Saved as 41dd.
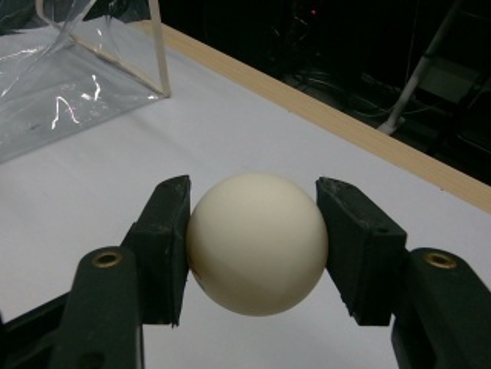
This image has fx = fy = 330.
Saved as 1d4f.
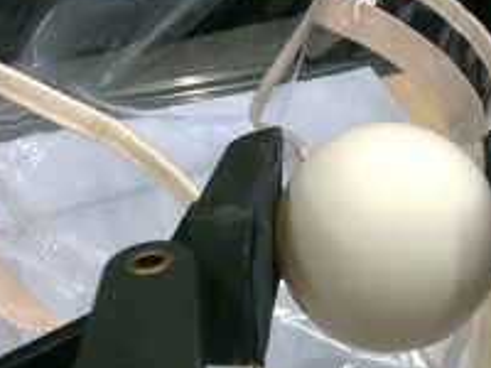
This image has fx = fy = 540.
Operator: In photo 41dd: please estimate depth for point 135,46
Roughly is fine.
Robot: Approximately 51 cm
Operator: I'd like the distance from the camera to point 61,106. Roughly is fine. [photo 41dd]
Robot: Approximately 38 cm
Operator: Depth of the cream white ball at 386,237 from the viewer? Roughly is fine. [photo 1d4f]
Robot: Approximately 8 cm
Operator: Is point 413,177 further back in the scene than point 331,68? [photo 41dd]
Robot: No
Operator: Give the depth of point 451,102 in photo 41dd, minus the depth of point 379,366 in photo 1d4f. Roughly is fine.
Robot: 108 cm
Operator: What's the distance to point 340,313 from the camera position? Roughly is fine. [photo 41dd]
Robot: Approximately 25 cm
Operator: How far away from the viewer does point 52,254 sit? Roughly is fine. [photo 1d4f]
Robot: Approximately 37 cm
